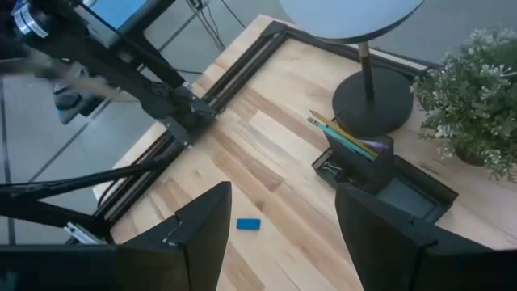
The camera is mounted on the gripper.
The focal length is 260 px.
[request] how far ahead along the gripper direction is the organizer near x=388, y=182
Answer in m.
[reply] 0.315 m
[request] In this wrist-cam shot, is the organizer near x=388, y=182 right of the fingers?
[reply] yes
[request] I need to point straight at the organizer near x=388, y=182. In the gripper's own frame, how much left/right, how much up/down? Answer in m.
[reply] 0.217 m to the right / 0.165 m down
